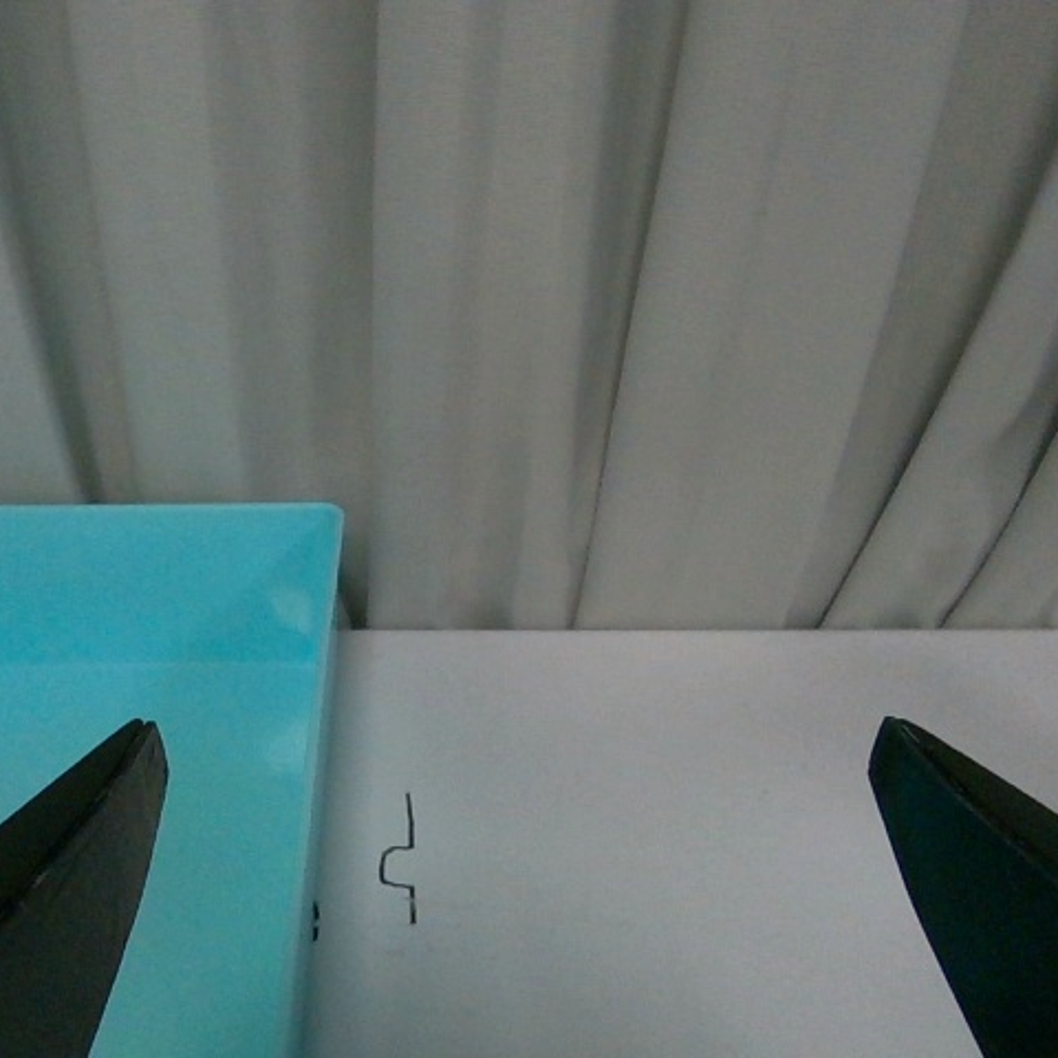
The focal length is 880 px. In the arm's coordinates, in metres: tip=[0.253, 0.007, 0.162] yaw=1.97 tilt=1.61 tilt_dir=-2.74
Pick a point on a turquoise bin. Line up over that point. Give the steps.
Turquoise bin: at (93, 525)
Spot straight below the gripper: below the picture
Error right in the picture ≈ -0.177 m
Error up in the picture ≈ 0.326 m
Picture right, in the arm's axes = (cos(yaw), sin(yaw)) = (cos(1.97), sin(1.97)) = (-0.389, 0.921)
Picture up, in the arm's axes = (-sin(yaw), cos(yaw)) = (-0.921, -0.389)
Move = error right × picture right + error up × picture up = -0.177 × (-0.389, 0.921) + 0.326 × (-0.921, -0.389) = (-0.231, -0.290) m
New position = tip + move = (0.253, 0.007) + (-0.231, -0.290) = (0.022, -0.283) m
Distance to move = √((-0.231)² + (-0.290)²) = 0.371 m
Lined up to begin with (within 0.02 m)? 0.371 ≥ 0.02, so no
